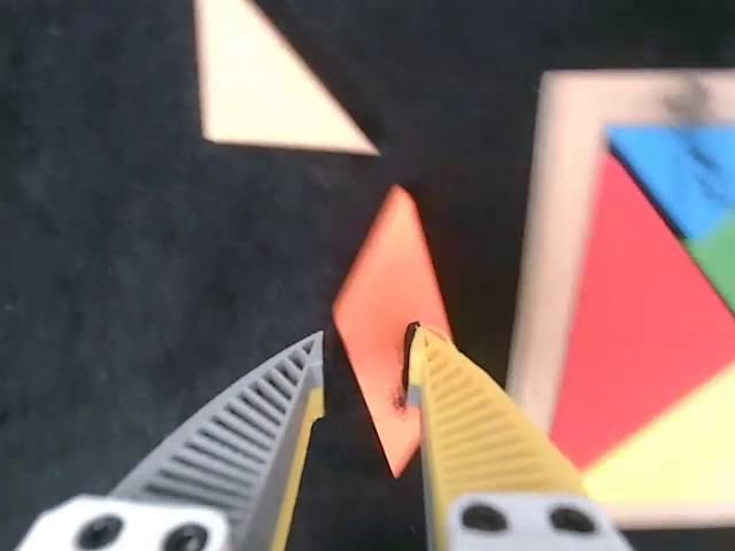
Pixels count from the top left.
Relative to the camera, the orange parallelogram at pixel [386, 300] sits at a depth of 133 mm.
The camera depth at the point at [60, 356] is 138 mm.
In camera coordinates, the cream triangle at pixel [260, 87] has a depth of 114 mm.
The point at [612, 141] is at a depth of 119 mm.
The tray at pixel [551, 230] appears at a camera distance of 128 mm.
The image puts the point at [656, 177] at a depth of 122 mm.
